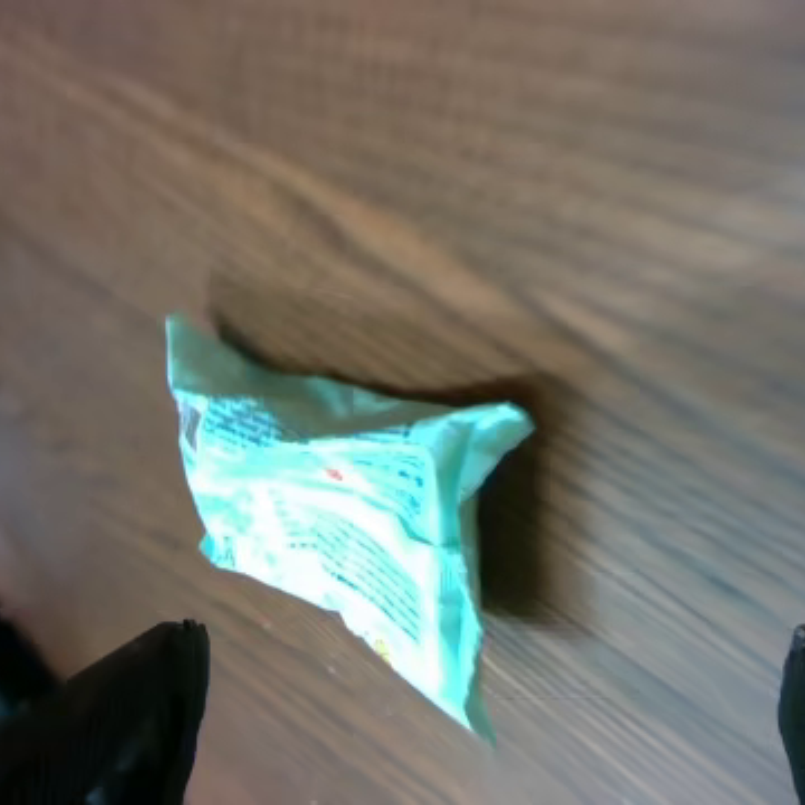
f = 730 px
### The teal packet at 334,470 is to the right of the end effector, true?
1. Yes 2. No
2

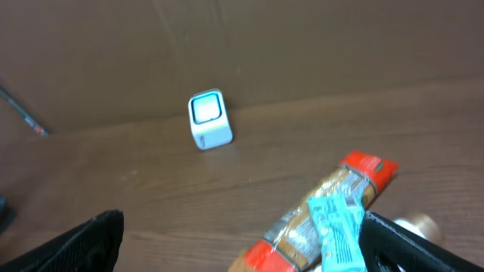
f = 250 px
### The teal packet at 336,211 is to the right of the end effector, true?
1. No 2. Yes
2

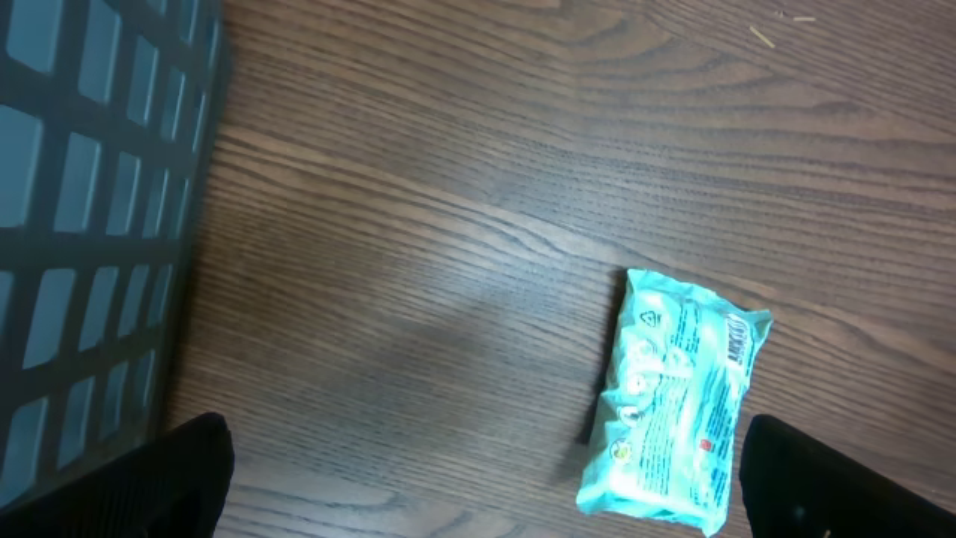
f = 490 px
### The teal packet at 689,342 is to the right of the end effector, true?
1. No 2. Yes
2

